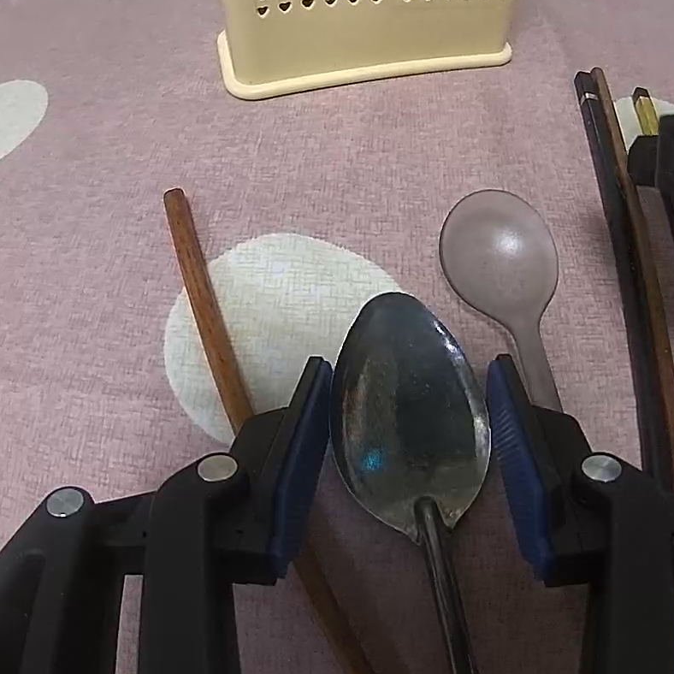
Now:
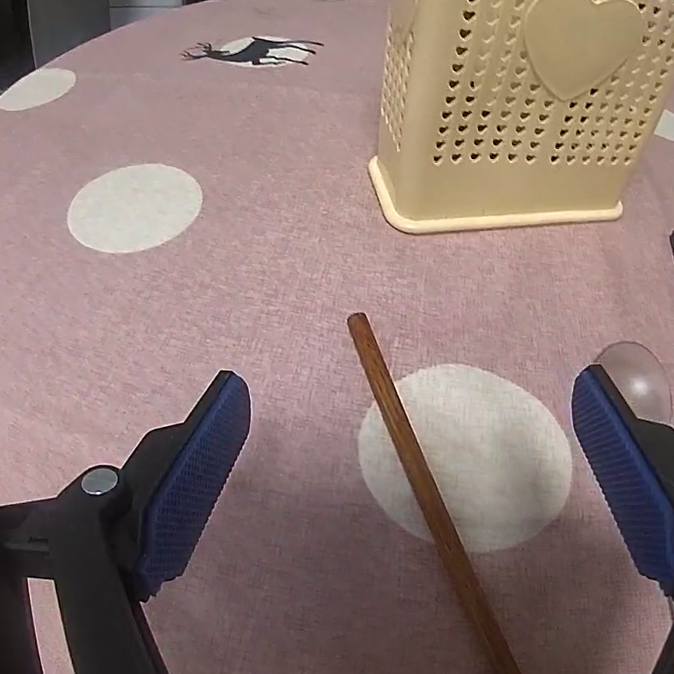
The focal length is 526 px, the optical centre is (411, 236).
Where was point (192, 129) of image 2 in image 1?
[51, 40]
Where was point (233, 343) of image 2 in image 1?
[54, 241]
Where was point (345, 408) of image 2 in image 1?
[154, 296]
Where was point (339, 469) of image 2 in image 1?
[142, 366]
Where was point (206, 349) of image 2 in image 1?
[30, 252]
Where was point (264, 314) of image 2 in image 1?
[87, 205]
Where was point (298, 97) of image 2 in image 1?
out of view
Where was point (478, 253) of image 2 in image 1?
[327, 110]
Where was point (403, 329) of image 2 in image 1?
[226, 201]
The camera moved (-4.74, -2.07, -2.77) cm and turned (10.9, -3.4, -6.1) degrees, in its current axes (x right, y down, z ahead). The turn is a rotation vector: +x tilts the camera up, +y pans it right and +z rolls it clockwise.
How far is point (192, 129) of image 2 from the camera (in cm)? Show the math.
Same point in image 1: (51, 40)
Lens distortion: too large to triangulate
Depth ≈ 28.6 cm
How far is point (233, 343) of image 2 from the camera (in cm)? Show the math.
Same point in image 1: (54, 241)
Lens distortion: too large to triangulate
Depth ≈ 17.9 cm
